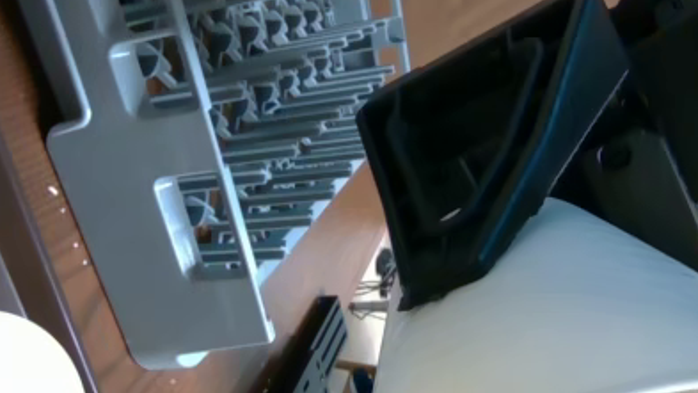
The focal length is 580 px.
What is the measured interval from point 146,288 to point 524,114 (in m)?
0.285

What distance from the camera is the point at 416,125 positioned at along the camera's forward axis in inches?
5.63

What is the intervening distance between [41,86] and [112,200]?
7.1 cm

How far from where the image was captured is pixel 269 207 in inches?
19.53

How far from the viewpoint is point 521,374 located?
0.061m

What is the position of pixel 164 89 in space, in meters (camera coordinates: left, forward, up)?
(0.096, 0.308, 0.055)

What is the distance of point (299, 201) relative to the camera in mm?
490

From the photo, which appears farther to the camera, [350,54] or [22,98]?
[350,54]

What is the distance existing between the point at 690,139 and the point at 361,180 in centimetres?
70.0

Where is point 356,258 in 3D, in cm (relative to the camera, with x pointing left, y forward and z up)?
(-1.0, 80.4, -8.8)

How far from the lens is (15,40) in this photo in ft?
0.999

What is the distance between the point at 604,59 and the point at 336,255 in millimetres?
620

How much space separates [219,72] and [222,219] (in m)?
0.188

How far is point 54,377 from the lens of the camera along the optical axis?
25.7 cm

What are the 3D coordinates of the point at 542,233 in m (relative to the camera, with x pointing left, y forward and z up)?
(-0.035, 0.105, -0.007)

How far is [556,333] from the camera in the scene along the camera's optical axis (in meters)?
0.067

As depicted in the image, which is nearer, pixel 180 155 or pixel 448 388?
pixel 448 388

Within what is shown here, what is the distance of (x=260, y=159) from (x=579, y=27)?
14.61 inches

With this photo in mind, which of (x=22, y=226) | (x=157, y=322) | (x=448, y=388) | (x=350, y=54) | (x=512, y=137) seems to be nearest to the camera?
(x=448, y=388)

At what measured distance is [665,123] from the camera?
14.9 cm

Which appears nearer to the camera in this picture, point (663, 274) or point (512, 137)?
point (663, 274)

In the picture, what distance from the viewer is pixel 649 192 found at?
0.147 m

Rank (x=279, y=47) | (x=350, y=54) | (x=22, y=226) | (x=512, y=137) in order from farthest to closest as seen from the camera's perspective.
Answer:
1. (x=350, y=54)
2. (x=279, y=47)
3. (x=22, y=226)
4. (x=512, y=137)
